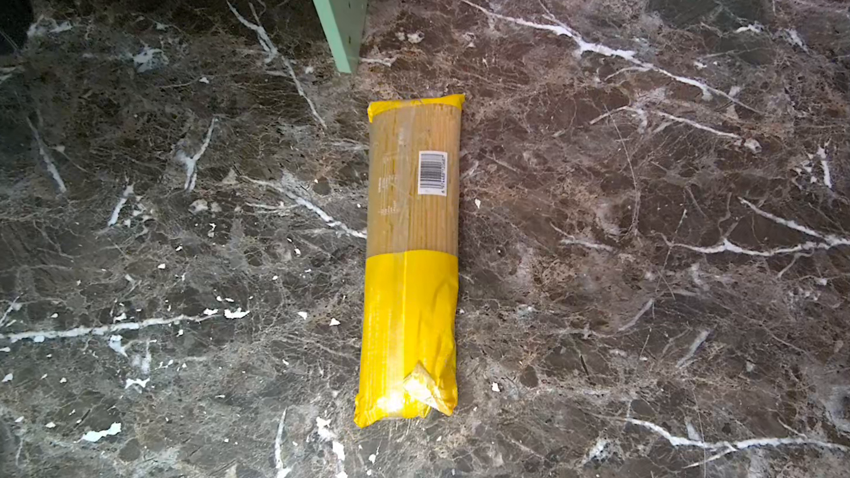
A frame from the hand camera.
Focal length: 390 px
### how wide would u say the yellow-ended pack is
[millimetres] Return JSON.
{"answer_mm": 75}

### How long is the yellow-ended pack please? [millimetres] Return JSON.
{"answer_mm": 255}

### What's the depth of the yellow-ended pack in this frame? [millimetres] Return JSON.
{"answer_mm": 299}

